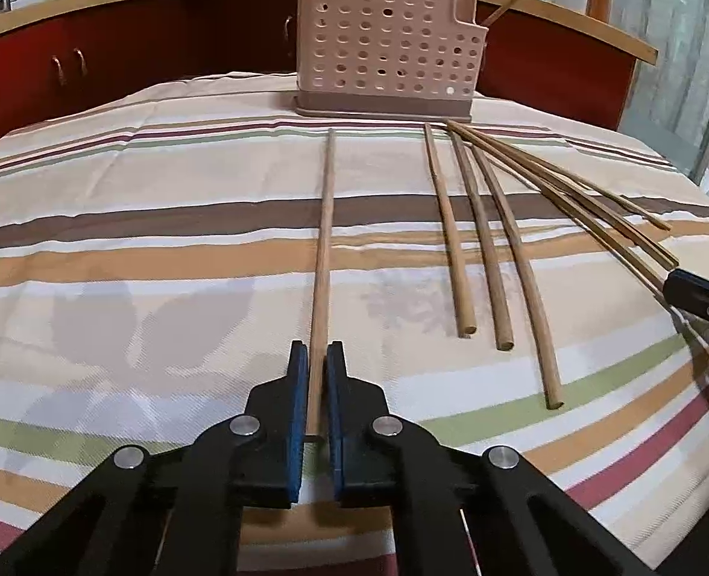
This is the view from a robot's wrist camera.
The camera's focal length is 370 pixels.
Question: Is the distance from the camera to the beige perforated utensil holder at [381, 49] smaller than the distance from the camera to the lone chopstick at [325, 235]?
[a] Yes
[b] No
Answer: b

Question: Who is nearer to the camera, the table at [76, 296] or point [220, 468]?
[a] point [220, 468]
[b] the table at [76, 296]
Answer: a

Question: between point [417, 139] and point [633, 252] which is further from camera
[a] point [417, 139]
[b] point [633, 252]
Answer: a

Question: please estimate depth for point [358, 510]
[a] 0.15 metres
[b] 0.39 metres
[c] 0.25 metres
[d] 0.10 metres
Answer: d

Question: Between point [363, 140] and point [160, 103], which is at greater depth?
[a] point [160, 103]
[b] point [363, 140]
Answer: a

